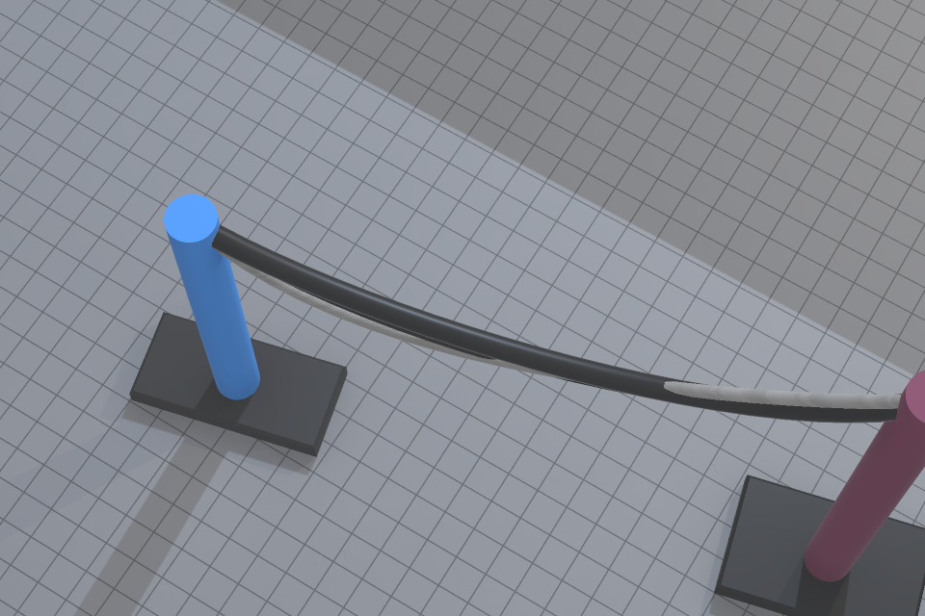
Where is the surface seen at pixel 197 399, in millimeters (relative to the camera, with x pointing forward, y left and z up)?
(1104, 157, -54)

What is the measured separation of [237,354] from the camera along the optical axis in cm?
104.5

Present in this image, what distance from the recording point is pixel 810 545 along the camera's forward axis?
1048 millimetres

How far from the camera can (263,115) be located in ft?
3.93

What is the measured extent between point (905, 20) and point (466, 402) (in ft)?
1.29

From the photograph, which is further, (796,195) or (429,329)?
(796,195)

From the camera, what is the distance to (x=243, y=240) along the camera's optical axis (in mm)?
921

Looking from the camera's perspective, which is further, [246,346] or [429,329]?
[246,346]

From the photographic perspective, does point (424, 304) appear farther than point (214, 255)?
Yes

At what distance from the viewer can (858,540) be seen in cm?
98.5

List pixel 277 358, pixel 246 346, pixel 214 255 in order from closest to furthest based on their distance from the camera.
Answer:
pixel 214 255
pixel 246 346
pixel 277 358

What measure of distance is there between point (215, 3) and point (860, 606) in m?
0.56

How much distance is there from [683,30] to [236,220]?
318 millimetres

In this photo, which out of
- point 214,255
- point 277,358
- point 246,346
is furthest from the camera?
point 277,358

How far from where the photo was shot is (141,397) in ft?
3.63

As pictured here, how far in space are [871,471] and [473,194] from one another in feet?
1.20

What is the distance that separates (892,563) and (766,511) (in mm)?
77

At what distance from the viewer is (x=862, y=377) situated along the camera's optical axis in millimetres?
1127

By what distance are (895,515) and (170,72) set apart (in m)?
0.53

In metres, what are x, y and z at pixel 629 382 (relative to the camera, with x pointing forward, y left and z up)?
(0.916, -0.082, -0.037)

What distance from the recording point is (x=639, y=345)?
113.5cm

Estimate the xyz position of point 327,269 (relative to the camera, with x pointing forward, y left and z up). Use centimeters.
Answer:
(115.4, 8.4, 2.4)

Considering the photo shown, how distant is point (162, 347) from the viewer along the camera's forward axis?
1.12 meters
